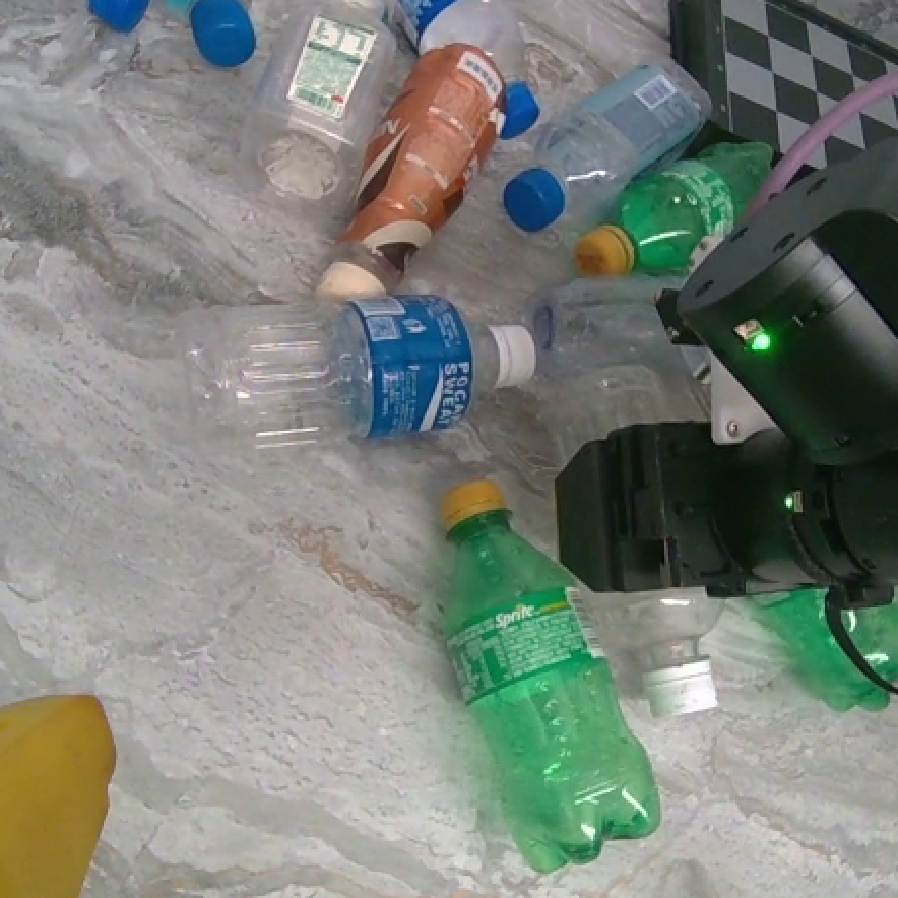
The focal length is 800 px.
Rotating the picture 90 degrees counterclockwise, which would sit farther right, the orange-label bottle seen at (425, 143) or the green Sprite bottle seen at (545, 691)?
the green Sprite bottle
If the blue-label bottle seen at (354, 366) were knocked directly away from the green Sprite bottle seen at (545, 691), would it slide toward the right or left edge of the picture?
left
If a divider is placed between the green Sprite bottle seen at (545, 691) and the blue-label bottle seen at (354, 366), on which side of it in the image does the blue-label bottle seen at (354, 366) end up, left or right?
left
Using screen coordinates where y increases downward, is the dy needed to move a cursor from the green Sprite bottle seen at (545, 691) to the blue-label bottle seen at (354, 366) negative or positive?
negative
